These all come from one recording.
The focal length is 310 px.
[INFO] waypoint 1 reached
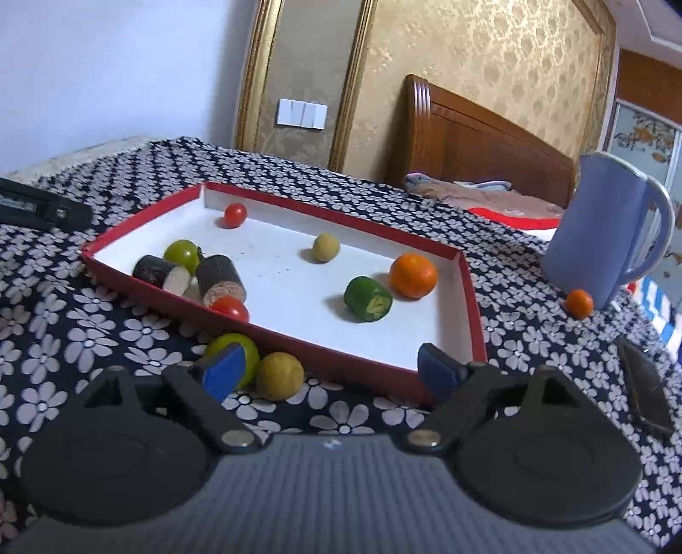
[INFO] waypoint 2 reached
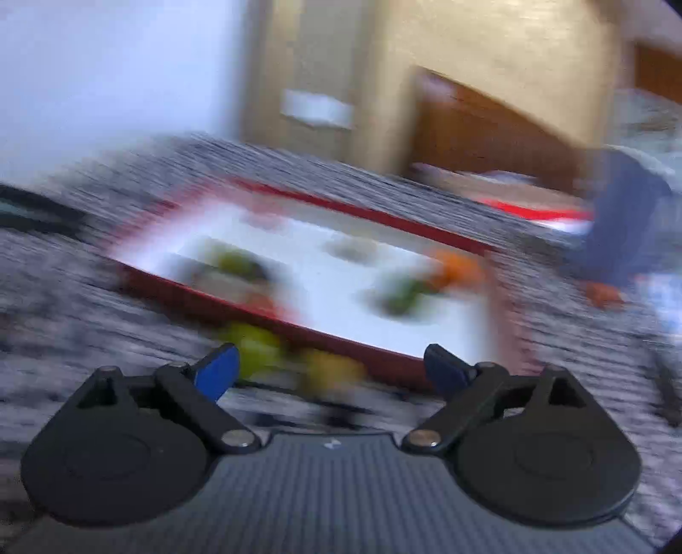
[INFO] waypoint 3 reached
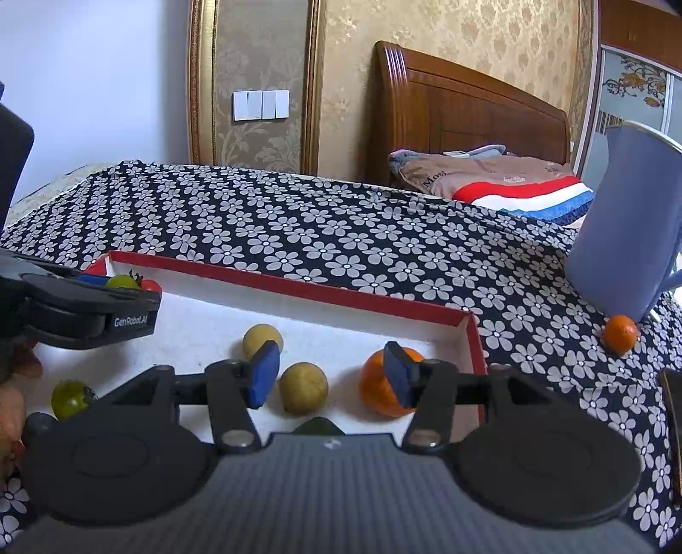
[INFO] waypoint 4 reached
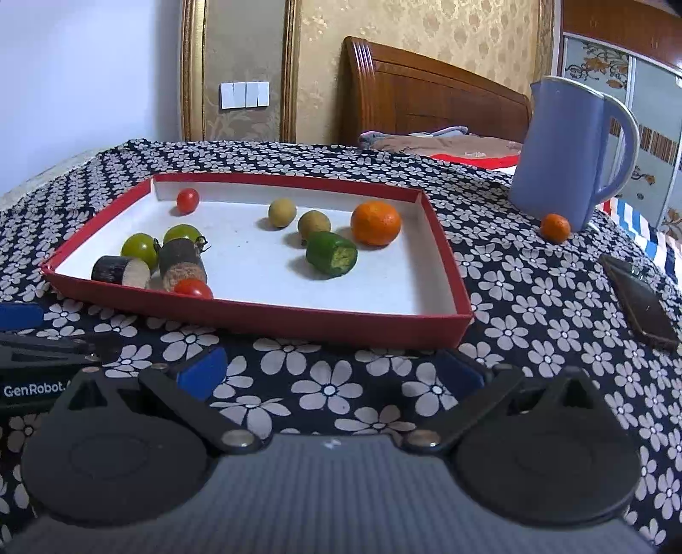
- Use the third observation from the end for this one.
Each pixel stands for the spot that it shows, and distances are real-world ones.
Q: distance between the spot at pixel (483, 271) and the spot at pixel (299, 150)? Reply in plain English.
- The 3D distance between the spot at pixel (483, 271) and the spot at pixel (299, 150) comes to 34.8 inches.
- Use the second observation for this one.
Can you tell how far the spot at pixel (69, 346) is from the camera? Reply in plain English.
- The distance between the lens and the spot at pixel (69, 346) is 6.3 inches.
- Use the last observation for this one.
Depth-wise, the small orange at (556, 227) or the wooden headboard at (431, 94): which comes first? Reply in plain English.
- Of the small orange at (556, 227) and the wooden headboard at (431, 94), the shallower in depth is the small orange.
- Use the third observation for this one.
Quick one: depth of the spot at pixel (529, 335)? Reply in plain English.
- The distance between the lens and the spot at pixel (529, 335) is 9.8 inches.
